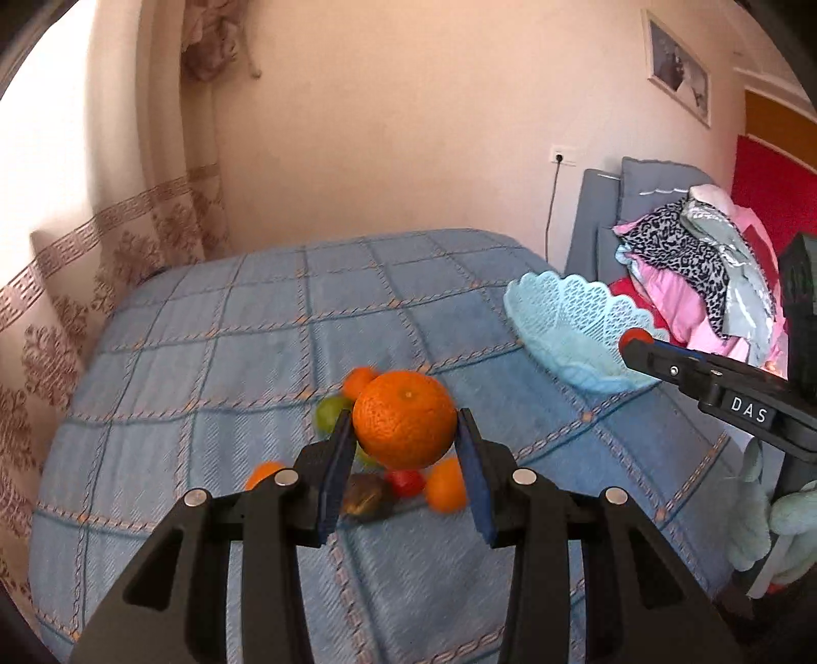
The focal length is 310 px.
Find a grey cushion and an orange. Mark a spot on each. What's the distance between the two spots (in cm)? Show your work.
Grey cushion: at (651, 185), depth ≈ 112.0 cm
Orange: at (404, 416), depth ≈ 10.3 cm
Offset in the image plane ≈ 153.0 cm
Depth offset = 112.0 - 10.3 = 101.7 cm
Total distance = sqrt(offset in the image plane^2 + depth offset^2) = sqrt(153.0^2 + 101.7^2) = 183.7 cm
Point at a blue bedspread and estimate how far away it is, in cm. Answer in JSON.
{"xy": [208, 377], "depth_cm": 29.9}
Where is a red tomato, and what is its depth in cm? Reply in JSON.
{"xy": [407, 482], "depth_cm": 20.9}
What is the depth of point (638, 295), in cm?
119.0
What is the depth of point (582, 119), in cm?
110.4
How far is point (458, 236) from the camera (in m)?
0.636
